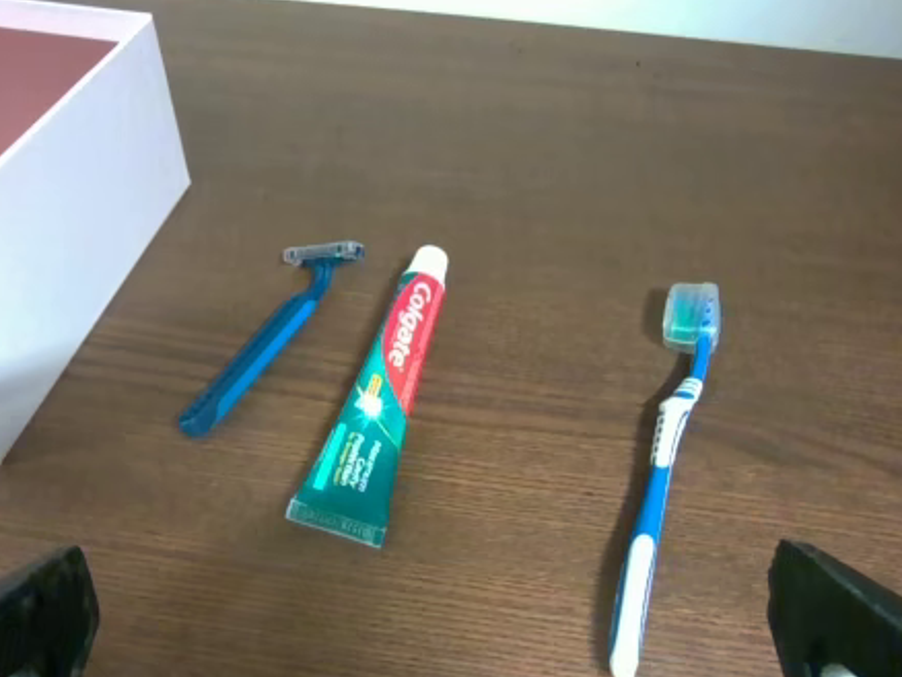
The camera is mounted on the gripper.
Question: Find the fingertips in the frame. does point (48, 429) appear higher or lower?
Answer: In the frame, point (48, 429) appears higher than the fingertips.

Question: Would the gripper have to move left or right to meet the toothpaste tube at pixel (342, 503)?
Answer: Looks like left.

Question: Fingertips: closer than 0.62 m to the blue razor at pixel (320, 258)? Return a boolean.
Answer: true

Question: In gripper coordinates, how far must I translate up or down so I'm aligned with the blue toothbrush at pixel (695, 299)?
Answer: The up/down offset of the blue toothbrush at pixel (695, 299) from the tool axis, in the end effector's frame, is 0.041 m down.

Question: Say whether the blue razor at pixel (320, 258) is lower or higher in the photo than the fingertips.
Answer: In the photo, the blue razor at pixel (320, 258) appears higher than the fingertips.

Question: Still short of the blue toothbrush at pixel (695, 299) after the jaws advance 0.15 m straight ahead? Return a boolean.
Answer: true

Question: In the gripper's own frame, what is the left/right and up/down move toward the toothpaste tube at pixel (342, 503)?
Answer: Move the gripper 0.027 m left and 0.080 m down.

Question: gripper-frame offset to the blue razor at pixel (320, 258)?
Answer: In gripper coordinates, the offset from the fingertips to the blue razor at pixel (320, 258) is 0.050 m left, 0.031 m down and 0.248 m forward.

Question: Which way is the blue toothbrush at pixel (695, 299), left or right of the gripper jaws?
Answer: Right!

